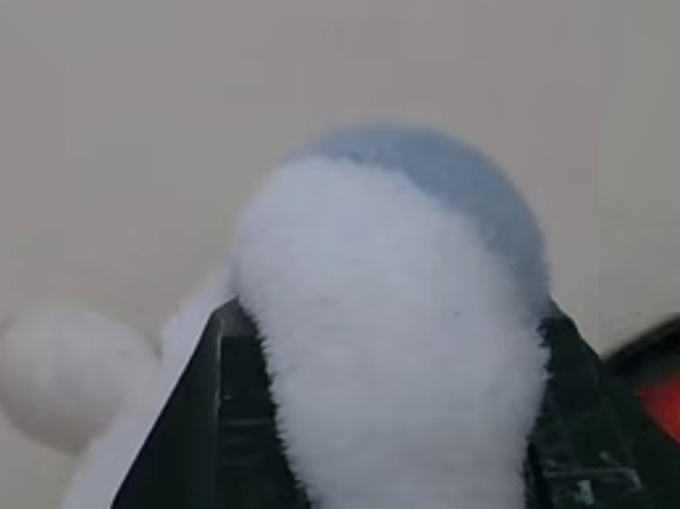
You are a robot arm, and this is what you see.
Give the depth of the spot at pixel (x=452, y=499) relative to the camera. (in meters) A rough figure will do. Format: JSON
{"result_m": 0.07}
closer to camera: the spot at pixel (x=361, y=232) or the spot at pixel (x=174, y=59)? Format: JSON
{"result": "spot at pixel (x=361, y=232)"}
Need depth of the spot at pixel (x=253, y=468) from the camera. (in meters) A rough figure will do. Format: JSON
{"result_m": 0.07}
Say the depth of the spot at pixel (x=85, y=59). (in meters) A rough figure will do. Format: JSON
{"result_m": 0.28}
